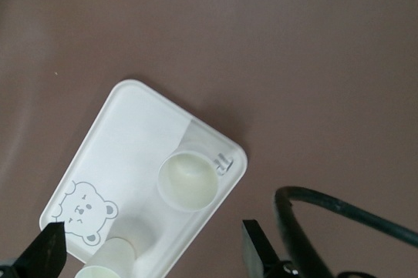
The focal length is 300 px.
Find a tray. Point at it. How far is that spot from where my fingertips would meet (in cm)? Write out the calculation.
Where the fingertips would meet: pixel (153, 225), depth ≈ 16.4 cm
Tray: pixel (129, 131), depth ≈ 44.1 cm
Ahead = object depth - fingertip depth = 44.1 - 16.4 = 27.7 cm
Right of the fingertips ≈ -5.4 cm
Down from the fingertips ≈ -3.8 cm
Straight-line distance = sqrt(ahead^2 + right^2 + down^2) = sqrt(27.7^2 + (-5.4)^2 + (-3.8)^2) = 28.5 cm
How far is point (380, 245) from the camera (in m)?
0.426
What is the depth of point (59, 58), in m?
0.436
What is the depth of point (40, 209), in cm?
49.4
